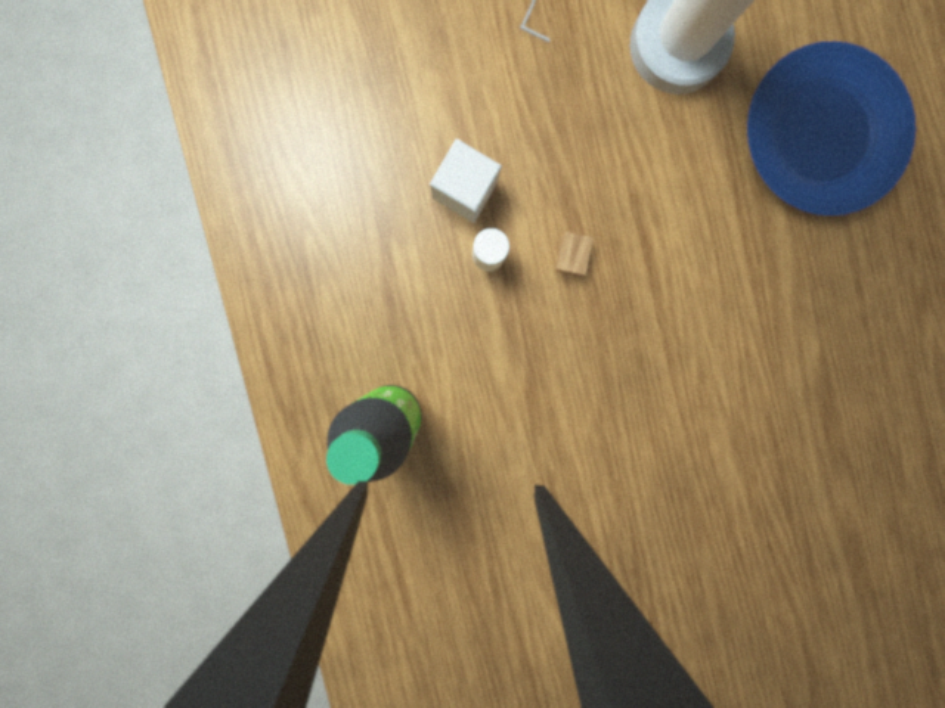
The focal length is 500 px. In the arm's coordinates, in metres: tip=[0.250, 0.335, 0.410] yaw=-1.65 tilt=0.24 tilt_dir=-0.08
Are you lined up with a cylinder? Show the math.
Cylinder: at (490, 250)
Where the gripper would land: (455, 387)
Error right in the picture ≈ 0.028 m
Error up in the picture ≈ 0.121 m
Picture right, in the arm's axes = (cos(yaw), sin(yaw)) = (cos(-1.65), sin(-1.65)) = (-0.079, -0.997)
Picture up, in the arm's axes = (-sin(yaw), cos(yaw)) = (0.997, -0.079)
Move = error right × picture right + error up × picture up = 0.028 × (-0.079, -0.997) + 0.121 × (0.997, -0.079) = (0.118, -0.037) m
Target = tip + move = (0.250, 0.335) + (0.118, -0.037) = (0.368, 0.298) m
Distance to move = √(0.118² + (-0.037)²) = 0.124 m
Lined up (within 0.02 m)? 0.124 ≥ 0.02, so no
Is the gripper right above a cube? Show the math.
Cube: at (465, 180)
Where the gripper would land: (455, 387)
Error right in the picture ≈ 0.004 m
Error up in the picture ≈ 0.179 m
Picture right, in the arm's axes = (cos(yaw), sin(yaw)) = (cos(-1.65), sin(-1.65)) = (-0.079, -0.997)
Picture up, in the arm's axes = (-sin(yaw), cos(yaw)) = (0.997, -0.079)
Move = error right × picture right + error up × picture up = 0.004 × (-0.079, -0.997) + 0.179 × (0.997, -0.079) = (0.178, -0.018) m
Target = tip + move = (0.250, 0.335) + (0.178, -0.018) = (0.428, 0.317) m
Distance to move = √(0.178² + (-0.018)²) = 0.179 m
Lined up (within 0.02 m)? 0.179 ≥ 0.02, so no
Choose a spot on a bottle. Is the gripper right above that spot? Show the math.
Bottle: at (378, 425)
Where the gripper would land: (455, 387)
Error right in the picture ≈ -0.048 m
Error up in the picture ≈ -0.013 m
Picture right, in the arm's axes = (cos(yaw), sin(yaw)) = (cos(-1.65), sin(-1.65)) = (-0.079, -0.997)
Picture up, in the arm's axes = (-sin(yaw), cos(yaw)) = (0.997, -0.079)
Move = error right × picture right + error up × picture up = -0.048 × (-0.079, -0.997) + (-0.013) × (0.997, -0.079) = (-0.009, 0.049) m
Target = tip + move = (0.250, 0.335) + (-0.009, 0.049) = (0.241, 0.384) m
Distance to move = √((-0.009)² + 0.049²) = 0.050 m
Lined up (within 0.02 m)? 0.050 ≥ 0.02, so no
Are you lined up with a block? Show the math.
Block: at (573, 254)
Where the gripper would land: (455, 387)
Error right in the picture ≈ 0.104 m
Error up in the picture ≈ 0.126 m
Picture right, in the arm's axes = (cos(yaw), sin(yaw)) = (cos(-1.65), sin(-1.65)) = (-0.079, -0.997)
Picture up, in the arm's axes = (-sin(yaw), cos(yaw)) = (0.997, -0.079)
Move = error right × picture right + error up × picture up = 0.104 × (-0.079, -0.997) + 0.126 × (0.997, -0.079) = (0.117, -0.114) m
Target = tip + move = (0.250, 0.335) + (0.117, -0.114) = (0.367, 0.221) m
Distance to move = √(0.117² + (-0.114)²) = 0.163 m
Lined up (within 0.02 m)? 0.163 ≥ 0.02, so no
